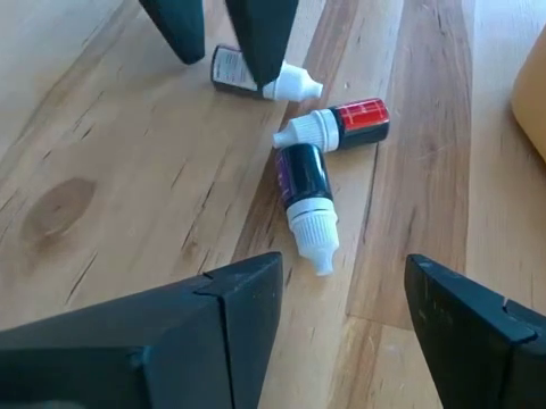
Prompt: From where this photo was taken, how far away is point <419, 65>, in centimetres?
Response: 18.8 centimetres.

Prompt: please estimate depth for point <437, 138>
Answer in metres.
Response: Maybe 0.166 metres.

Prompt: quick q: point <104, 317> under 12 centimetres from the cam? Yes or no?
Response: Yes.

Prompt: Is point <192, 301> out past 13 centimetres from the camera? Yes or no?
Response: No.

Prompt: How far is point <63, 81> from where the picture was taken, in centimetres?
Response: It's 17.1 centimetres away.

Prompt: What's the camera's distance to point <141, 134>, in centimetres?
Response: The depth is 15.9 centimetres.

